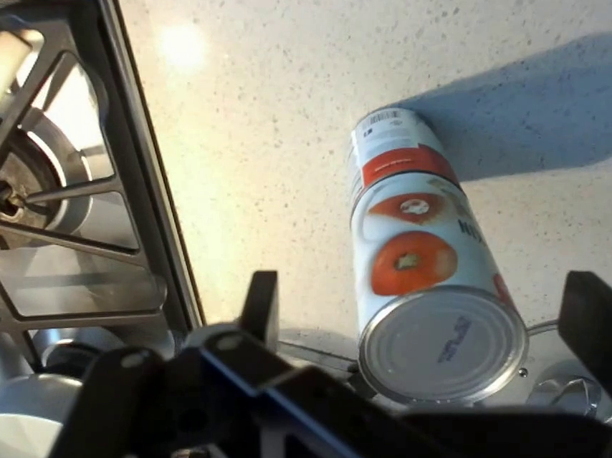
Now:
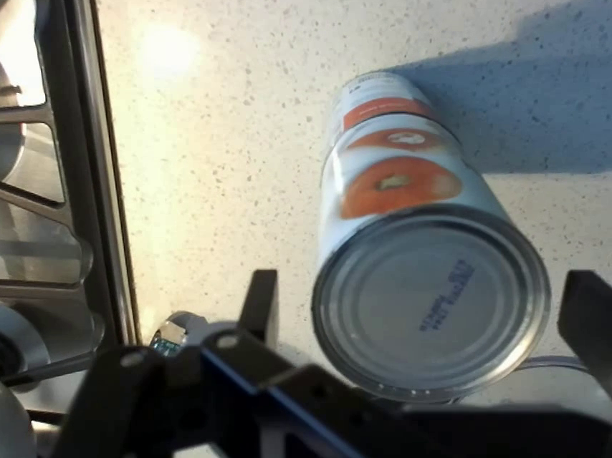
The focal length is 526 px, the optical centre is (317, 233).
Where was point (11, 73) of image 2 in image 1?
[75, 141]
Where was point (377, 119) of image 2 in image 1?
[390, 181]
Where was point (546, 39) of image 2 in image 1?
[531, 61]
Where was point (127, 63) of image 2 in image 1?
[173, 127]
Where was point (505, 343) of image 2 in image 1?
[500, 366]
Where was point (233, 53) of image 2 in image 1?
[260, 107]
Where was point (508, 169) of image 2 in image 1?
[509, 171]
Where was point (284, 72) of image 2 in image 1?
[306, 117]
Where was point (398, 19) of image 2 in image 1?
[398, 62]
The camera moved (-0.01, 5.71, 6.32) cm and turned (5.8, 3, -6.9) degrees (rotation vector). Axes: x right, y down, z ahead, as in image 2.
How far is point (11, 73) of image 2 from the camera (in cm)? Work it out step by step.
Same point in image 1: (75, 141)
Lens distortion: small
Without the rotation = (75, 141) rotated by (-5.8, -3, 6.9) degrees = (55, 163)
Parallax in y = 163 − 73 = 90 px
Pixels from centre = 163 − 233 = -70 px
Depth = (focal length × move down − pixels from centre × move ahead) ÷ parallax = (526 × 5.71 − (-70) × 6.32) ÷ 90 = (3003.46 − (-442.4)) ÷ 90 = 3445.86 ÷ 90 = 38.3 cm
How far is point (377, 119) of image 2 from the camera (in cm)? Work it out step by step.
Same point in image 1: (390, 181)
Lens distortion: small
Without the rotation = (390, 181) rotated by (-5.8, -3, 6.9) degrees = (364, 242)
Parallax in y = 242 − 119 = 123 px
Pixels from centre = 242 − 233 = 9 px
Depth = (focal length × move down − pixels from centre × move ahead) ÷ parallax = (526 × 5.71 − 9 × 6.32) ÷ 123 = (3003.46 − 56.88) ÷ 123 = 2946.58 ÷ 123 = 24.0 cm
